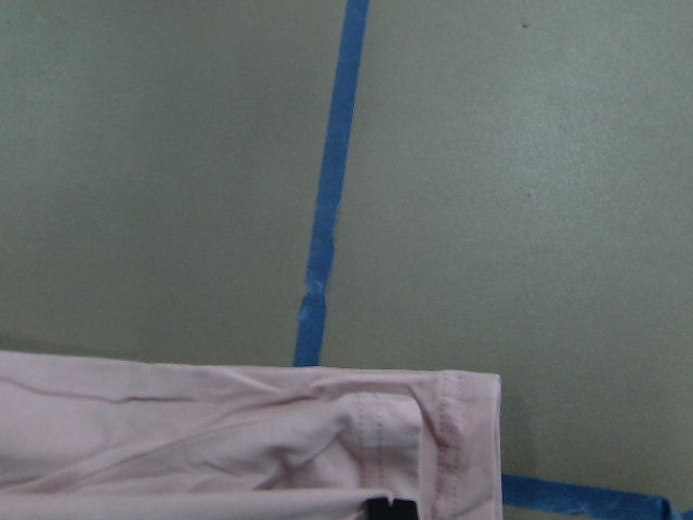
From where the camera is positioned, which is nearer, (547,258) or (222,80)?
(547,258)

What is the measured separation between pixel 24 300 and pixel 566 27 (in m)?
0.252

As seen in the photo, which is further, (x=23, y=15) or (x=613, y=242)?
(x=23, y=15)

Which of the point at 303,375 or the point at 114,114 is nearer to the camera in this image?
the point at 303,375

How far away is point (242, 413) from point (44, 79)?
176 mm

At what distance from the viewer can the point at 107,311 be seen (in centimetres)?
19.6

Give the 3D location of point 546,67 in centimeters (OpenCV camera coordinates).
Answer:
(8.4, -8.0, 21.1)

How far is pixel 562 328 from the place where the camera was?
0.600 feet

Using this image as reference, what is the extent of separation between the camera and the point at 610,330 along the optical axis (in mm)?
181

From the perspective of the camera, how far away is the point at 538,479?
0.170m

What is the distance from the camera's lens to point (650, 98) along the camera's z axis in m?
0.204

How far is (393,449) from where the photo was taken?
0.171m

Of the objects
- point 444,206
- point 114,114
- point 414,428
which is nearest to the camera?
point 414,428

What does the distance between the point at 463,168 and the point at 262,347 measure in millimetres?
106

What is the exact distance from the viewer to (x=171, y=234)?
0.203 m

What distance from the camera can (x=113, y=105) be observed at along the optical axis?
0.220 metres

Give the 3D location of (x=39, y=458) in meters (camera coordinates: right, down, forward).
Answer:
(-0.110, 0.071, 0.177)

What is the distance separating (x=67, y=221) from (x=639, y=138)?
23.5cm

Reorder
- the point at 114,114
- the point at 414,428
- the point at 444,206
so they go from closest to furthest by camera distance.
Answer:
the point at 414,428 < the point at 444,206 < the point at 114,114

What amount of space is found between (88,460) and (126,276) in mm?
68

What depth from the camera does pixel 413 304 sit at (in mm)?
189

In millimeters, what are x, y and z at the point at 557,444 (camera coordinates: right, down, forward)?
(72, 64, 172)

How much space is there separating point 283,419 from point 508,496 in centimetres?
8.1
